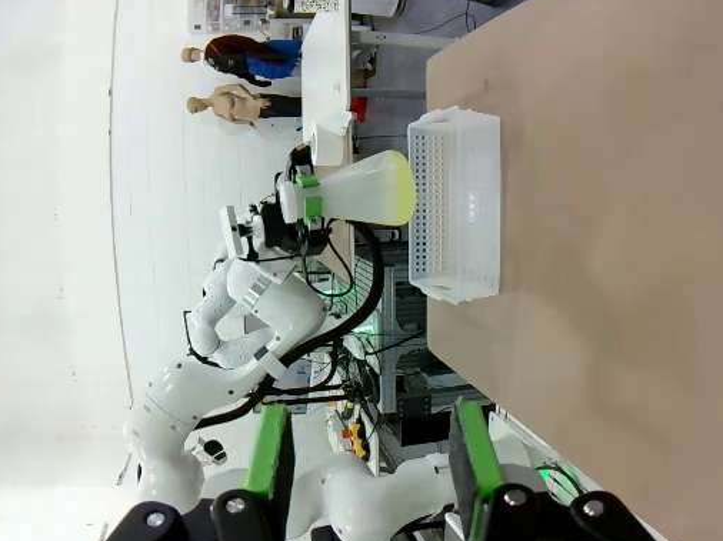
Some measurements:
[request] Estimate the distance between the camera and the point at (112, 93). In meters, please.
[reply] about 3.93 meters
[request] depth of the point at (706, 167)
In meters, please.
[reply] about 0.38 meters
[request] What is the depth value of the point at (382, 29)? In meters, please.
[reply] about 3.73 meters
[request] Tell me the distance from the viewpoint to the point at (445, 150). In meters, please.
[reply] about 0.90 meters
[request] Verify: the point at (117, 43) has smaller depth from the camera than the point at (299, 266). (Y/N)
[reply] N
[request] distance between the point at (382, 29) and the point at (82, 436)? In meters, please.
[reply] about 4.32 meters
